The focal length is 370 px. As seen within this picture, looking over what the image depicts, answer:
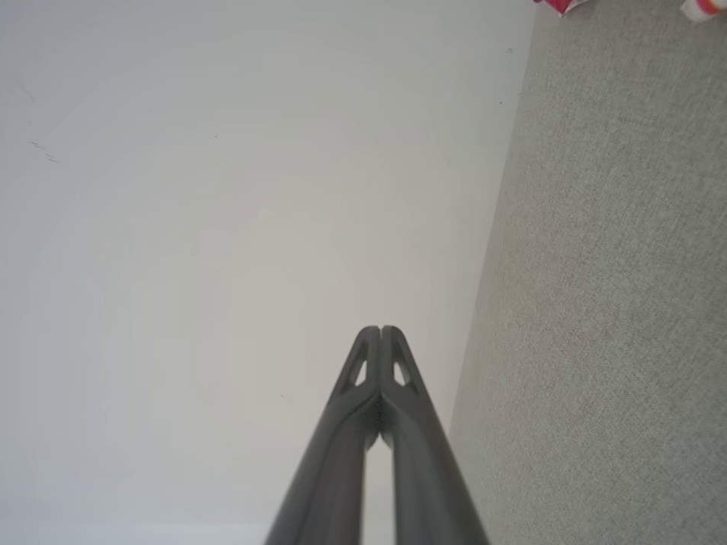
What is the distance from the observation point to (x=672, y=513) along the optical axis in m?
0.150

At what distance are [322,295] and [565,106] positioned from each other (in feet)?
1.632

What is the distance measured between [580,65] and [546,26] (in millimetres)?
79

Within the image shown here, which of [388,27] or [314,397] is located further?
[314,397]

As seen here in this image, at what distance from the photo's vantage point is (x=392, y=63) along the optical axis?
19.79 inches

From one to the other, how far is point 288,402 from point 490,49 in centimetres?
70.9

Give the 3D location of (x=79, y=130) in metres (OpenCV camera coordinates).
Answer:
(-0.407, -0.204, 0.536)

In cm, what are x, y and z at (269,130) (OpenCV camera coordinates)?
(-13.6, -20.5, 54.1)

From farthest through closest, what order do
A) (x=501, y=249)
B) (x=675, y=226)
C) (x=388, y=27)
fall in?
1. (x=388, y=27)
2. (x=501, y=249)
3. (x=675, y=226)

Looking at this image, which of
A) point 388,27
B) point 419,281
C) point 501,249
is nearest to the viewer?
point 501,249

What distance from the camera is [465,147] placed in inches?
21.75

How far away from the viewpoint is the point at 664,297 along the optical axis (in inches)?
6.08

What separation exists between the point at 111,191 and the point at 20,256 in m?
0.176

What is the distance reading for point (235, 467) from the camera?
0.856 metres

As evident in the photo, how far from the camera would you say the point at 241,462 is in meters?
0.847

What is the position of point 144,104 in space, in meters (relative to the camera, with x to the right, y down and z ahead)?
(-0.307, -0.235, 0.524)

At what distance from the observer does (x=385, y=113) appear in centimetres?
53.3

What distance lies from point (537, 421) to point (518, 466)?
0.181 feet

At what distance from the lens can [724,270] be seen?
0.127m

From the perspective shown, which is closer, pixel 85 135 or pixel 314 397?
pixel 85 135

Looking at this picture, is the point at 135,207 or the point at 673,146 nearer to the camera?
the point at 673,146

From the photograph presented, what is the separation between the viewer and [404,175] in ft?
1.886

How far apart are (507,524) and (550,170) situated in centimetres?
29.7
